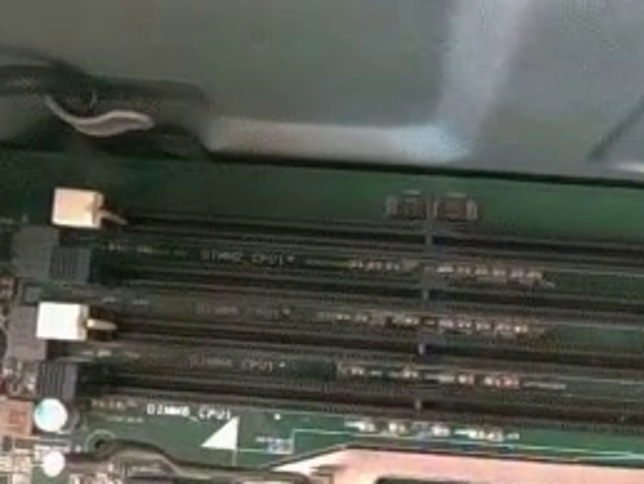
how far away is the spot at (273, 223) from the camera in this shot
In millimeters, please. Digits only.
187
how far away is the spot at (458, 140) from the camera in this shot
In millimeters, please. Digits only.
171
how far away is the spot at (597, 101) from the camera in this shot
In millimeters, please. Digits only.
139
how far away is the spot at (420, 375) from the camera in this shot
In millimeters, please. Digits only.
181
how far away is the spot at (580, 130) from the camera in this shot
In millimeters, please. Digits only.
155
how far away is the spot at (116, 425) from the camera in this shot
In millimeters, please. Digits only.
186
